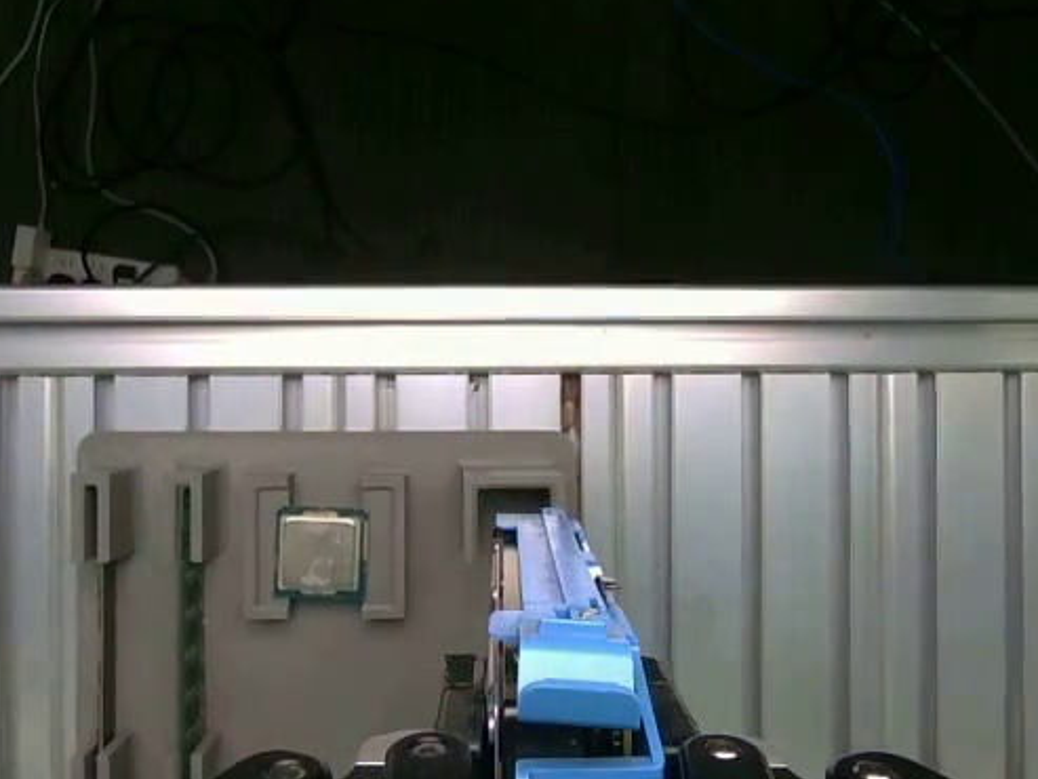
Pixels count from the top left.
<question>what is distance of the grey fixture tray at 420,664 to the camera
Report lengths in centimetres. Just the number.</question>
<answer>34.8</answer>
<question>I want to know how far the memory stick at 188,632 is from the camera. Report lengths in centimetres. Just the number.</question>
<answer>32.9</answer>
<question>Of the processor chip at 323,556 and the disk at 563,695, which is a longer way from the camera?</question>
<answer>processor chip</answer>
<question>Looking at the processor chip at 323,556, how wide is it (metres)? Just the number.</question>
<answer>0.035</answer>
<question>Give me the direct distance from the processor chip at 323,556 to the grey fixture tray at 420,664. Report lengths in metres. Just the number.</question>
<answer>0.062</answer>
